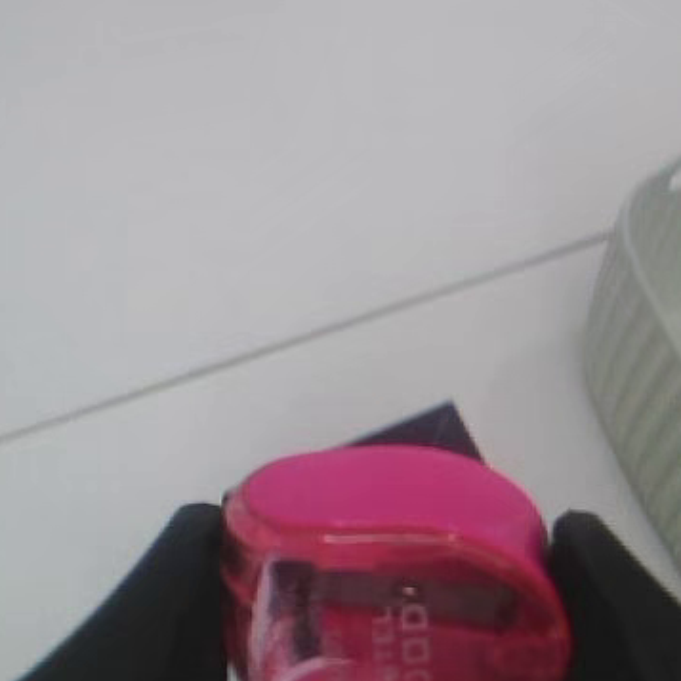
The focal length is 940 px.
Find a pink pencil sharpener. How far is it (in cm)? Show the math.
Pixel: (390, 601)
Edges: (232, 664), (544, 534)
Apparent size = sqrt((544 - 232)^2 + (664 - 534)^2) = 338 px
True size ≈ 3.8 cm
Depth = focal length * true size / apparent size = 940 * 3.8 / 338 = 10.6 cm
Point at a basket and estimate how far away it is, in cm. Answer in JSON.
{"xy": [678, 401], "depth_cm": 31.0}
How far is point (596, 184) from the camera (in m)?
0.450
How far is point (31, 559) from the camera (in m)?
0.326
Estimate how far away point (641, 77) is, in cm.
49.3
